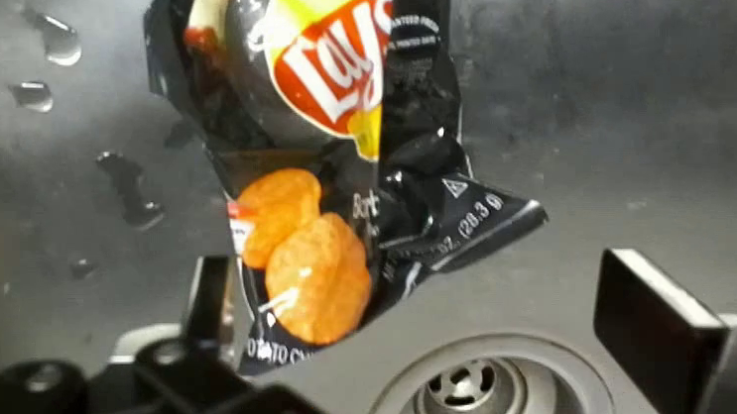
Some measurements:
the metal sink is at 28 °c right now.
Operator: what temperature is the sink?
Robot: 28 °c
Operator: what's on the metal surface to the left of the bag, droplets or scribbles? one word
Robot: droplets
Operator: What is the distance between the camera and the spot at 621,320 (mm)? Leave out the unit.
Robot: 157
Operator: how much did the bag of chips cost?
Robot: can't tell from the photo
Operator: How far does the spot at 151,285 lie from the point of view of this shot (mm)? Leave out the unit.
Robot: 276
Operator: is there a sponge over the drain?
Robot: no, there isn't
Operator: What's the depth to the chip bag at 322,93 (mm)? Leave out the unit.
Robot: 217
